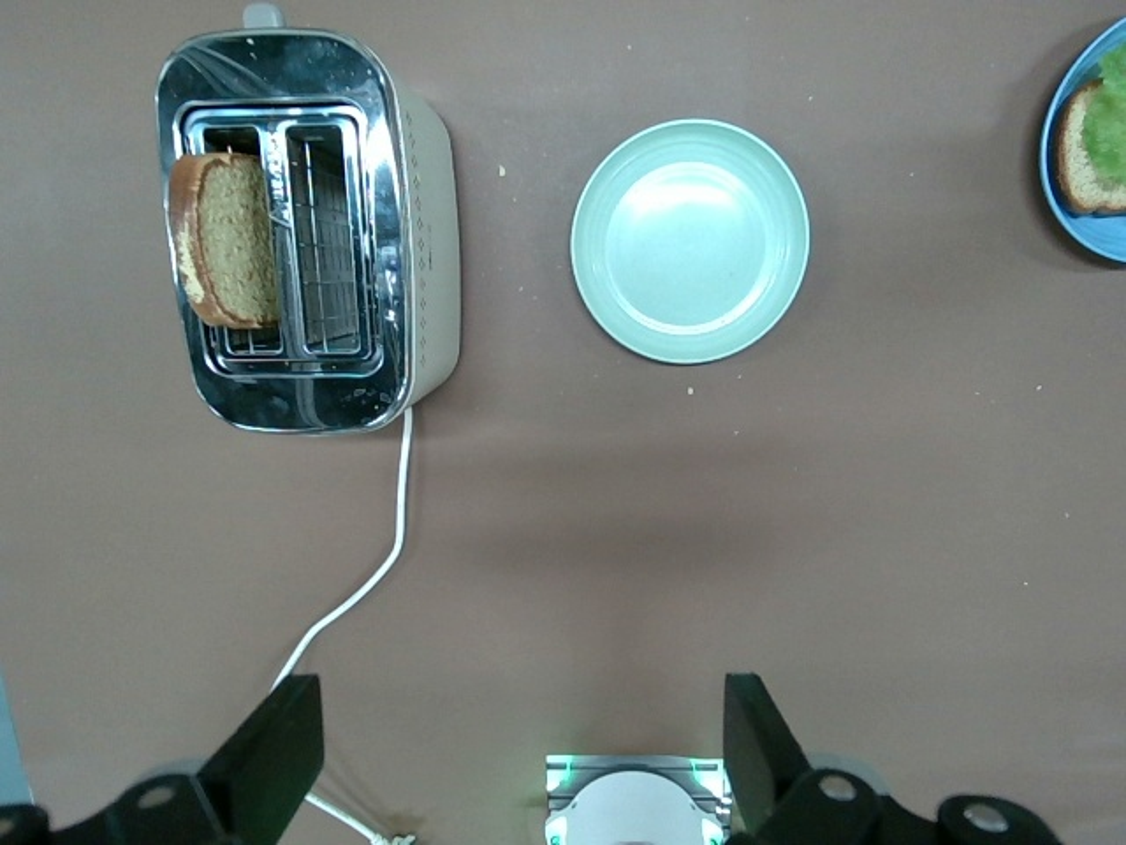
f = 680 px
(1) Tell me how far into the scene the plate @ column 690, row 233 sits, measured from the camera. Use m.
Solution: 0.584 m
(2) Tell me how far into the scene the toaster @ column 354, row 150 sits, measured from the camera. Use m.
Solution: 0.412 m
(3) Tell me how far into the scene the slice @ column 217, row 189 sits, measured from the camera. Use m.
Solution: 0.397 m
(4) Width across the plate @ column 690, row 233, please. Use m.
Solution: 0.198 m
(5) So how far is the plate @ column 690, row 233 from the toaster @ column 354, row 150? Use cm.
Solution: 29.1 cm
